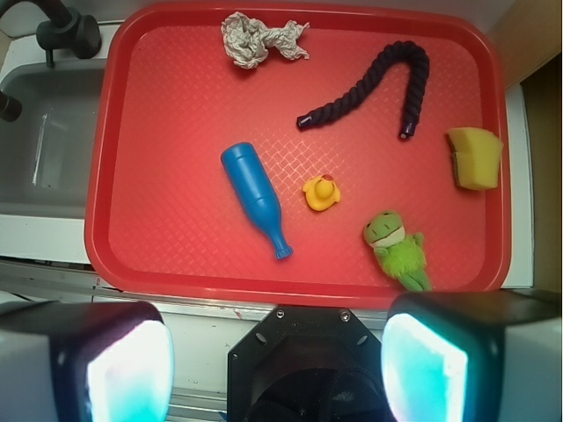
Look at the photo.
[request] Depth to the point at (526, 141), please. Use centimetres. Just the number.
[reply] 28.7
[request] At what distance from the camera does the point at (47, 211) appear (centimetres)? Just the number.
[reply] 30.3
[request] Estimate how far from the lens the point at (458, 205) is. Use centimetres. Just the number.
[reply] 27.7
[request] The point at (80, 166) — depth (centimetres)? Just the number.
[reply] 30.7
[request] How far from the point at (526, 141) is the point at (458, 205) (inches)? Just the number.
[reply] 4.5
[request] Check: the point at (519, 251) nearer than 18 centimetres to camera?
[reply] no
